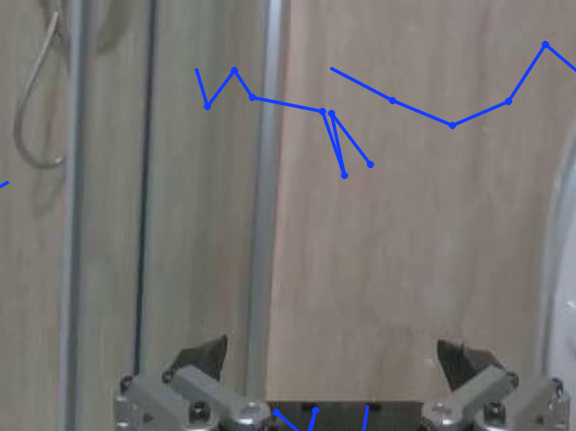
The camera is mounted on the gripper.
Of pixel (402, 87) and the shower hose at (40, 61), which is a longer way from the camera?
shower hose at (40, 61)
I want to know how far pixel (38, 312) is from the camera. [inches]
40.3
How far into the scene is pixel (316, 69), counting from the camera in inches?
32.8
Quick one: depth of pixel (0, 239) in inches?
41.3
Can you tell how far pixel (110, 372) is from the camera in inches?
37.4
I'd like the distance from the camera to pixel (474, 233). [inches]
30.3
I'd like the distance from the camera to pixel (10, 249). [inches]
41.0
